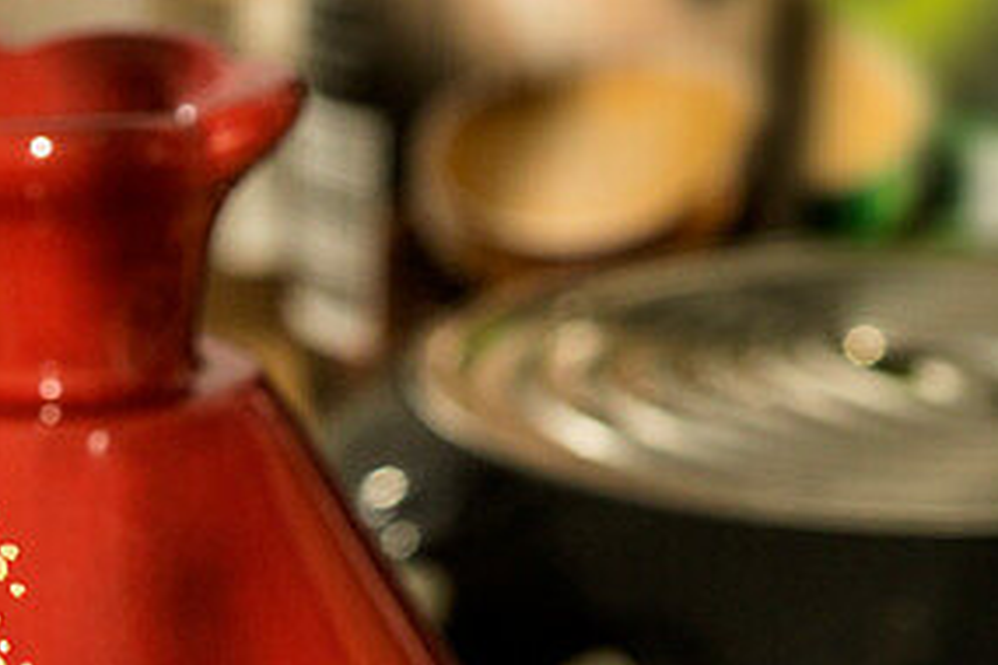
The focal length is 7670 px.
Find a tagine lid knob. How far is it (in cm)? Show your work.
Pixel: (75, 204)
Opposite edges: (29, 411), (113, 33)
Apparent size = √((113 − 29)² + (411 − 33)²) = 387 px
Real size ≈ 5.6 cm
Distance = focal length × real size ÷ apparent size = 7670 × 5.6 ÷ 387 = 111.0 cm
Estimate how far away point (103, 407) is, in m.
1.124
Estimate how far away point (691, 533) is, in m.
1.367
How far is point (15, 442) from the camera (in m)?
1.120
